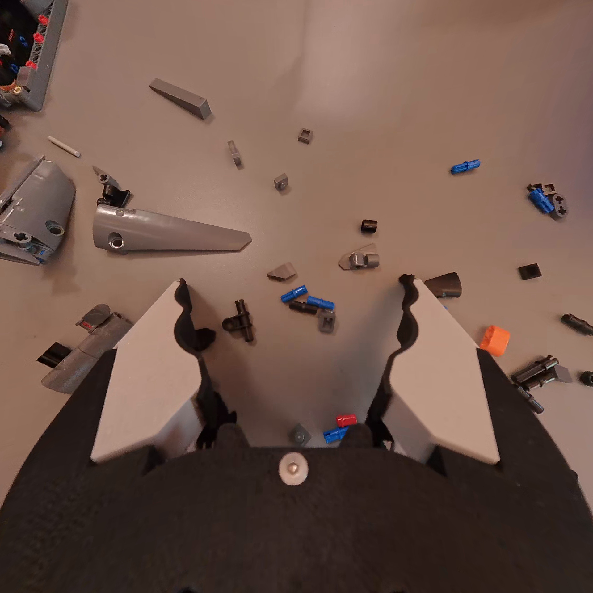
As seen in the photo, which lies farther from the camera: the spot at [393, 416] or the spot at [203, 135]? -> My answer is the spot at [203, 135].
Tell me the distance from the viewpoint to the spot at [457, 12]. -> The depth is 18.4 cm.
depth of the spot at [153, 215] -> Approximately 14.4 cm.
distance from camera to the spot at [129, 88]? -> Its depth is about 17.5 cm.
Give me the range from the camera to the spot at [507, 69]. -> About 17.3 cm from the camera.
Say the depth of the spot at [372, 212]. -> 15.5 cm from the camera.
